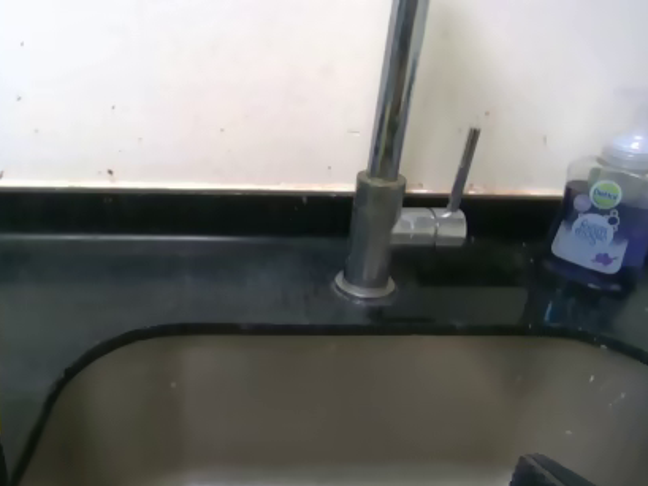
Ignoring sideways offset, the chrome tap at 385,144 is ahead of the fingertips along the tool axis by 0.311 m.
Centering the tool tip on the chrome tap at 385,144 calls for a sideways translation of 0.088 m right.
